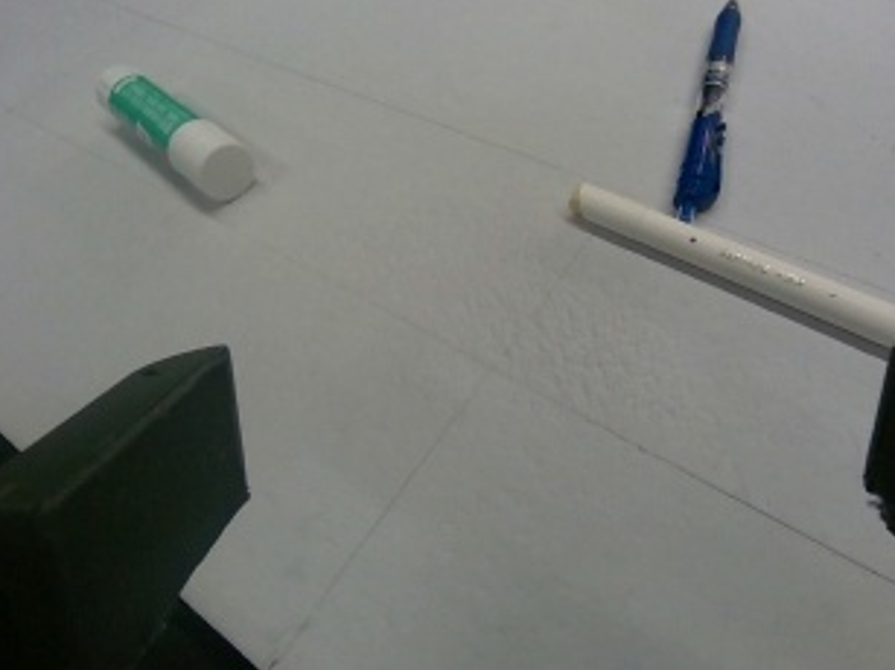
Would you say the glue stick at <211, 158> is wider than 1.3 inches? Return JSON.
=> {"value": false}
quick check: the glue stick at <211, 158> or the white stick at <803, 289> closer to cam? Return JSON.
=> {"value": "white stick"}
